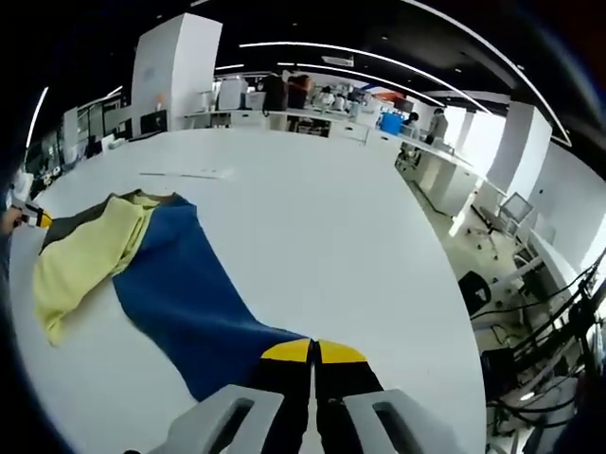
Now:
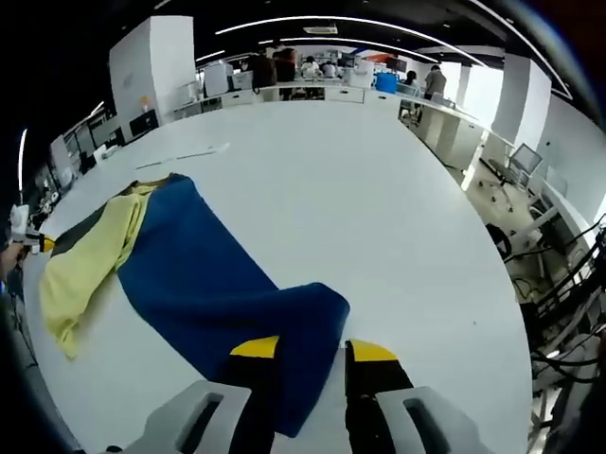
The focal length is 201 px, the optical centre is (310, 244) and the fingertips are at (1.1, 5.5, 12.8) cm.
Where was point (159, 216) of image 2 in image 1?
[159, 235]
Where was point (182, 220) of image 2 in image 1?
[180, 245]
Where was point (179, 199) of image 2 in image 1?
[180, 223]
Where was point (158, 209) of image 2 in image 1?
[159, 229]
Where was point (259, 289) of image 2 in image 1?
[241, 320]
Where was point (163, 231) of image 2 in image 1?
[161, 250]
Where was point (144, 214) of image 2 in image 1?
[145, 230]
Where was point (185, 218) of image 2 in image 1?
[183, 243]
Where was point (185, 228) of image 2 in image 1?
[181, 252]
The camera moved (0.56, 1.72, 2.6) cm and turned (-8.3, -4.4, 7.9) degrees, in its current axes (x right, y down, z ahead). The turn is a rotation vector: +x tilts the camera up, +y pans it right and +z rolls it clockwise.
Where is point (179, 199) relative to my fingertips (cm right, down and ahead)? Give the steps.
Same point in image 1: (180, 223)
Lens distortion: too large to triangulate
Estimated depth ≈ 21.1 cm
Right of the camera ≈ -16.6 cm
Down from the camera ≈ -5.8 cm
From the fingertips = (right, down, depth) - fingertips = (-16.6, -5.8, 21.1) - (1.1, 5.5, 12.8) = (-17.7, -11.3, 8.3) cm
Between the fingers? no
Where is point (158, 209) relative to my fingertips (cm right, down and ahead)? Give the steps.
Same point in image 1: (159, 229)
Lens distortion: too large to triangulate
Estimated depth ≈ 19.6 cm
Right of the camera ≈ -19.0 cm
Down from the camera ≈ -4.4 cm
From the fingertips = (right, down, depth) - fingertips = (-19.0, -4.4, 19.6) - (1.1, 5.5, 12.8) = (-20.1, -9.9, 6.8) cm
Between the fingers? no
